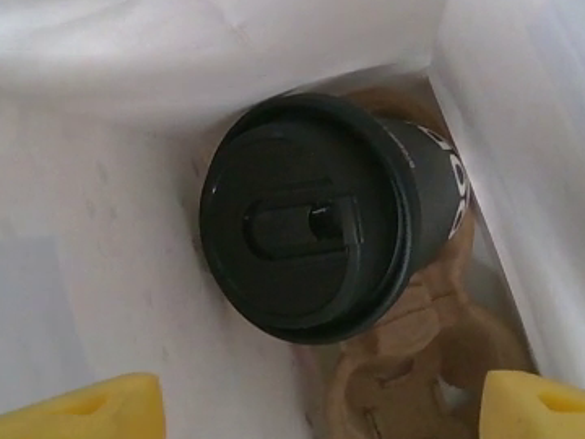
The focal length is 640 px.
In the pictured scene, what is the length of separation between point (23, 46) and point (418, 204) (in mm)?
136

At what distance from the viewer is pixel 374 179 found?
208 millimetres

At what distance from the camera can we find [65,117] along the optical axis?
0.164 metres

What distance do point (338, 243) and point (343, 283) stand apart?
1.3cm

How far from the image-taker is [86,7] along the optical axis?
0.116m

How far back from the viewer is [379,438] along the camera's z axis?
0.331 metres

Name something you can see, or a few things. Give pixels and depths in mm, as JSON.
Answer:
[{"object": "white paper bag", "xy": [124, 57], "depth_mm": 143}, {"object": "brown pulp carrier", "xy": [408, 415], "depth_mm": 337}, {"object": "takeout coffee", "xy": [316, 217], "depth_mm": 209}]

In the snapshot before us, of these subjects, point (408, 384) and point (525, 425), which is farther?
point (408, 384)

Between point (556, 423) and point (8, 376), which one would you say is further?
point (8, 376)

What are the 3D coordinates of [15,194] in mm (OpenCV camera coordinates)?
(-59, -6, 139)

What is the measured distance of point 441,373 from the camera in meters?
0.335

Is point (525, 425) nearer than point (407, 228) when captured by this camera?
Yes

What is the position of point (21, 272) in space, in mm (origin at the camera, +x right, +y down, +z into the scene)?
(-56, 11, 136)

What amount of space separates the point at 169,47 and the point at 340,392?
8.11 inches

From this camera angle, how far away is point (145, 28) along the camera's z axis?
132 mm

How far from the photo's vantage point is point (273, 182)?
21.2 centimetres

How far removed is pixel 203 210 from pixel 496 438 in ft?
0.494

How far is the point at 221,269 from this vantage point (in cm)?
22.4
